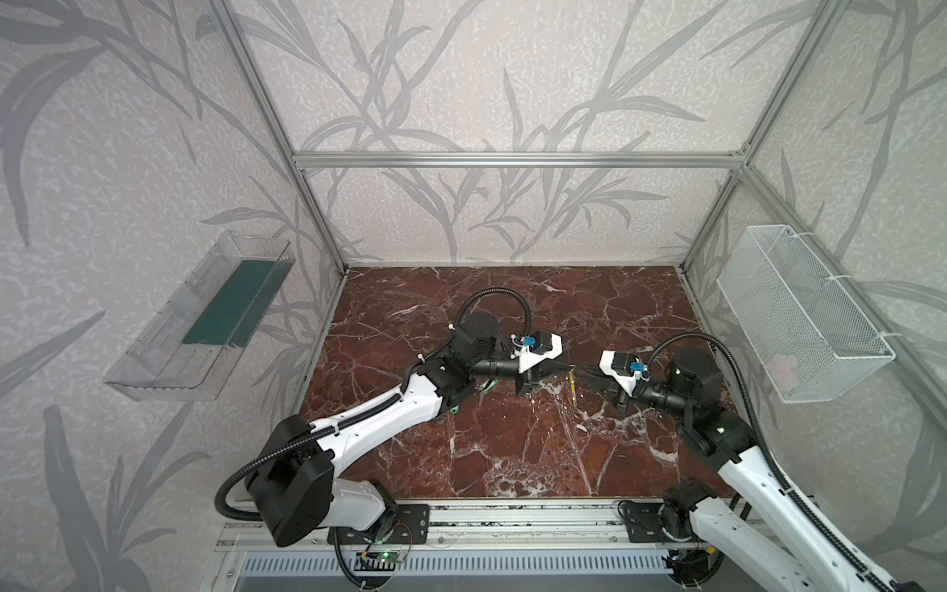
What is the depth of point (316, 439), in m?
0.436
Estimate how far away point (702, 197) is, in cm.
108.7
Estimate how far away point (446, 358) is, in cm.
63.2
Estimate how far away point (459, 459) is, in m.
0.841
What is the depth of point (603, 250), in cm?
124.7
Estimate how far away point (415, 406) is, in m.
0.527
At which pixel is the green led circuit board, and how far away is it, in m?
(385, 560), 0.713 m
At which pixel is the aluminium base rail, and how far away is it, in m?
(576, 524), 0.769 m
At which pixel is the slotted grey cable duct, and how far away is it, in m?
(249, 566), 0.712 m
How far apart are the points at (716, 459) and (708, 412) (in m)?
0.073
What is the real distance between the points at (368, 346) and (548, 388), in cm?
51.7
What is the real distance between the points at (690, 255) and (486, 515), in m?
1.021
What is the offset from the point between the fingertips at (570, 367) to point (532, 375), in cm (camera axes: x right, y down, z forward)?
-7.6, 0.2, -5.5
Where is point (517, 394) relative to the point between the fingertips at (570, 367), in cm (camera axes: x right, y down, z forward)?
-10.0, 4.3, -2.3
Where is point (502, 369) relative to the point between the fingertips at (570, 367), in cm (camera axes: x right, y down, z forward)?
-12.7, -0.6, -4.3
